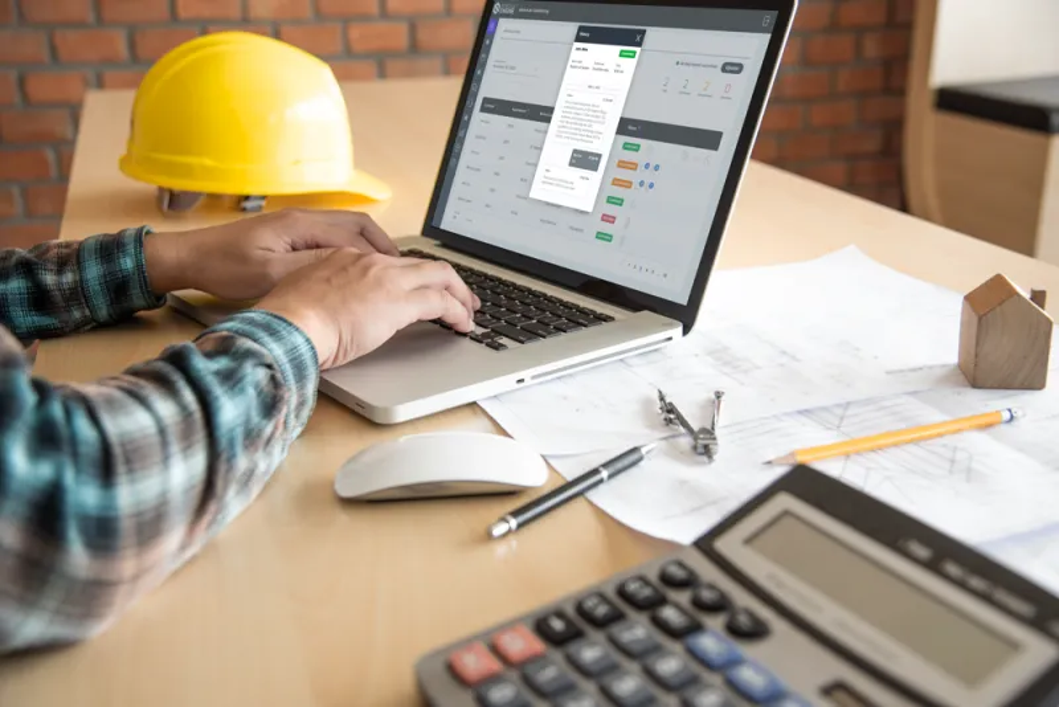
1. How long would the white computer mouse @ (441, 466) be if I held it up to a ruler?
11.9 cm
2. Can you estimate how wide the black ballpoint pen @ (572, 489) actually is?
1.0 cm
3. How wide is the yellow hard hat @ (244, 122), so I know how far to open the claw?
20.4 cm
